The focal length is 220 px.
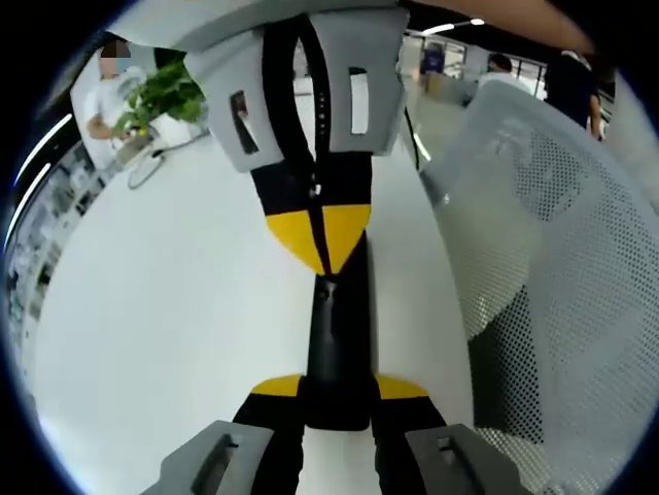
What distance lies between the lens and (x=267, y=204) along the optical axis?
0.090 meters

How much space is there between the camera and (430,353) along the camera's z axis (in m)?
0.130

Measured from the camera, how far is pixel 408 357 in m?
0.130

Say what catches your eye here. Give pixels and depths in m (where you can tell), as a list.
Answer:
- slim black remote [337, 340]: 0.127 m
- potted plant [170, 93]
- white table [154, 309]: 0.154 m

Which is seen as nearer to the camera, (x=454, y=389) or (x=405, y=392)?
(x=405, y=392)

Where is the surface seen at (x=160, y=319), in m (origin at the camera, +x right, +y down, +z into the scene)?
(-0.170, 0.051, 0.149)

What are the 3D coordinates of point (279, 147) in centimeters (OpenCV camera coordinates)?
(-2.4, -4.6, 7.4)

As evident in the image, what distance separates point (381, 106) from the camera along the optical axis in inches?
2.46

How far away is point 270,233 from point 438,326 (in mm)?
164

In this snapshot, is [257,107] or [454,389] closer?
[257,107]

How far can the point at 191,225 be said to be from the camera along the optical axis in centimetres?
21.6

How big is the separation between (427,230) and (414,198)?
46 mm

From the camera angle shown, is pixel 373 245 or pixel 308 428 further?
pixel 373 245

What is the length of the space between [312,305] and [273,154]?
108 mm

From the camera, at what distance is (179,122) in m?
0.376

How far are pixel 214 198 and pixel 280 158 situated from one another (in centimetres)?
22.2

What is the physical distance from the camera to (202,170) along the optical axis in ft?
0.983

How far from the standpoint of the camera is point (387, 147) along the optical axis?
74mm
